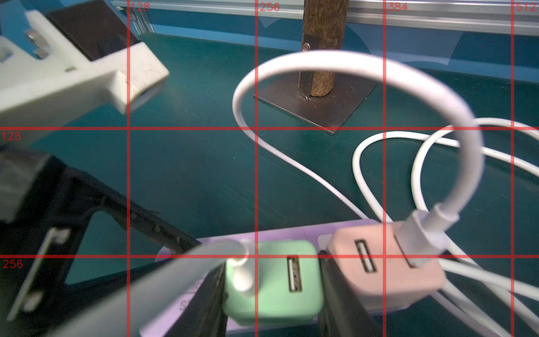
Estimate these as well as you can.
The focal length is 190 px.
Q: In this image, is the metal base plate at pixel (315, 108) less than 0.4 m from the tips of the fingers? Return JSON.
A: {"answer": true}
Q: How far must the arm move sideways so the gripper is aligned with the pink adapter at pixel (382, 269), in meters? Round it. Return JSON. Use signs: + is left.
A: {"left_m": -0.04}
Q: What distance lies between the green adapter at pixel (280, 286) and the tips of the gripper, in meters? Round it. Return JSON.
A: {"answer_m": 0.02}
